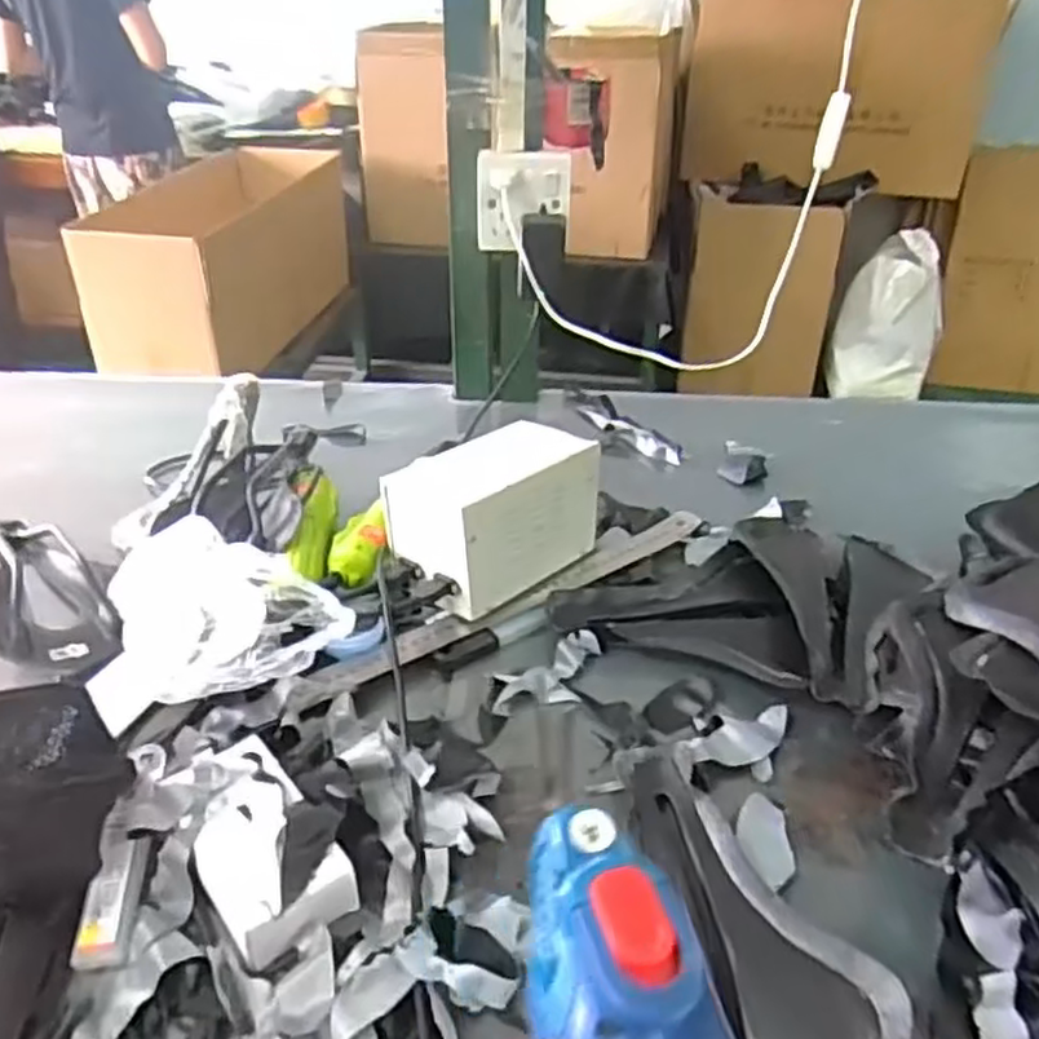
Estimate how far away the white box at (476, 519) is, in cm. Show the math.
Opposite edges: (391, 551), (600, 447)
Real size ~ 18.2 cm
Size in pixels = sqrt((600 - 391)**2 + (551 - 447)**2) = 233 px
Focal length ~ 910 px
Depth = focal length * real size / size in pixels = 910 * 18.2 / 233 = 71.1 cm
